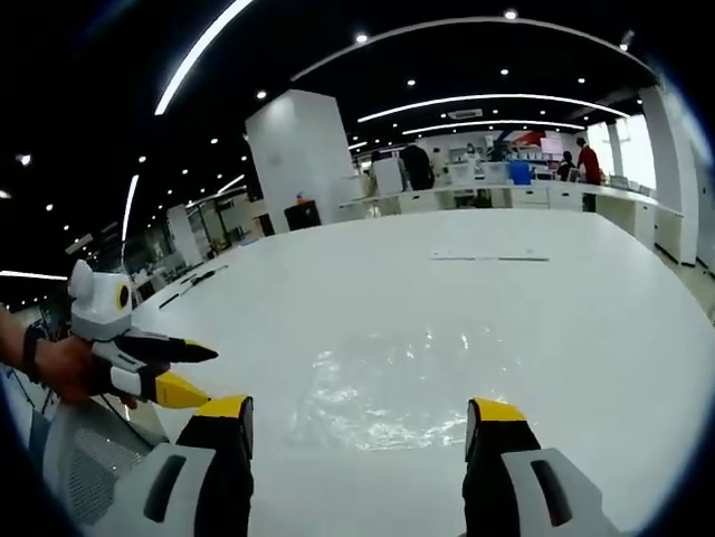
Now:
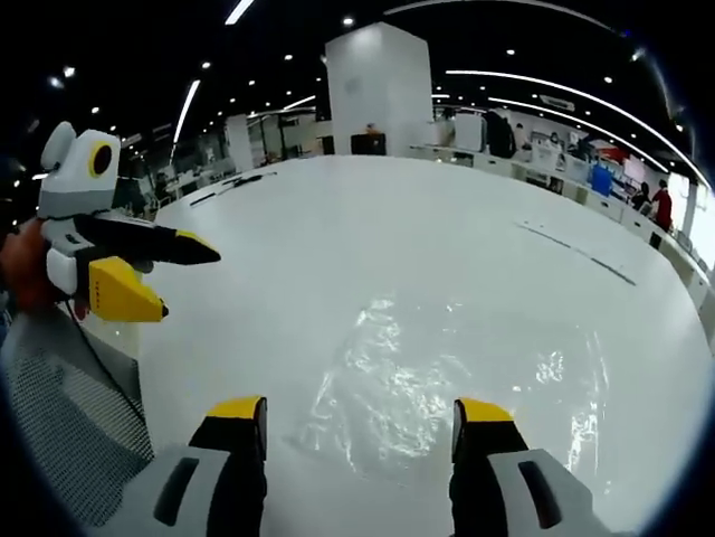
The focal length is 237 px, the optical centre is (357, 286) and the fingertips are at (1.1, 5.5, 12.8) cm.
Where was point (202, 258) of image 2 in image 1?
[206, 357]
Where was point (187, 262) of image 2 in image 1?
[196, 360]
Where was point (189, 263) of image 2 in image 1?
[198, 361]
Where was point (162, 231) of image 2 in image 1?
[175, 341]
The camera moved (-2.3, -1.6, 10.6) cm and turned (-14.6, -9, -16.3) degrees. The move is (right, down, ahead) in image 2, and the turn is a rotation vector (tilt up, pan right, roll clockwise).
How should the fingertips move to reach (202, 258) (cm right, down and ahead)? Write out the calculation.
Match in image 1: (206, 357)
Lens distortion: too large to triangulate
Depth ≈ 18.6 cm
Right of the camera ≈ -14.5 cm
Down from the camera ≈ -2.6 cm
Offset = (right, down, depth) - fingertips = (-14.5, -2.6, 18.6) - (1.1, 5.5, 12.8) = (-15.6, -8.1, 5.8) cm
Between the fingers? no
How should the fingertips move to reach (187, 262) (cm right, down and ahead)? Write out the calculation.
Match in image 1: (196, 360)
Lens distortion: too large to triangulate
Depth ≈ 17.7 cm
Right of the camera ≈ -15.8 cm
Down from the camera ≈ -2.3 cm
Offset = (right, down, depth) - fingertips = (-15.8, -2.3, 17.7) - (1.1, 5.5, 12.8) = (-16.9, -7.8, 4.9) cm
Between the fingers? no
